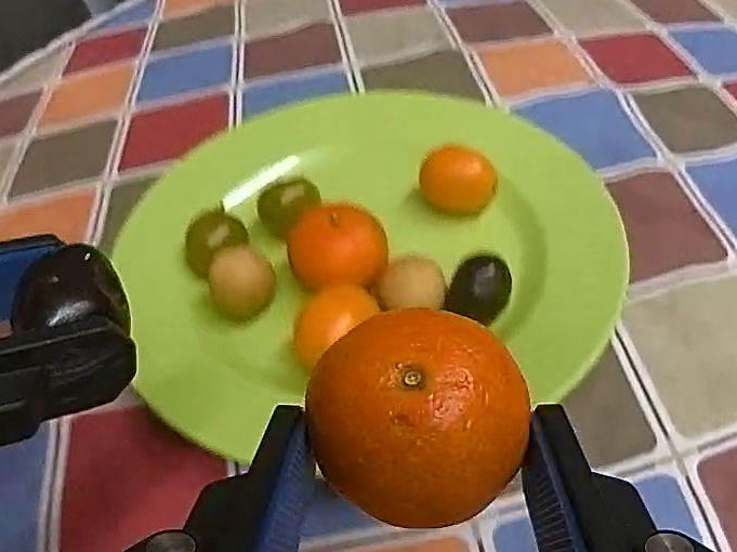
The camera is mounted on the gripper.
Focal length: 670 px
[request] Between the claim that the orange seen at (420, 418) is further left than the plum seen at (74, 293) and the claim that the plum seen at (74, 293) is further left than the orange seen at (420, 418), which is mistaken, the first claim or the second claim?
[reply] The first claim
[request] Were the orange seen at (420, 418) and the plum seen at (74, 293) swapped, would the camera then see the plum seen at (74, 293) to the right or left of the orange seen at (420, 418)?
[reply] Right
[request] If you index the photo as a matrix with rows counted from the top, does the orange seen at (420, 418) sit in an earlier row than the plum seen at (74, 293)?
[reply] No
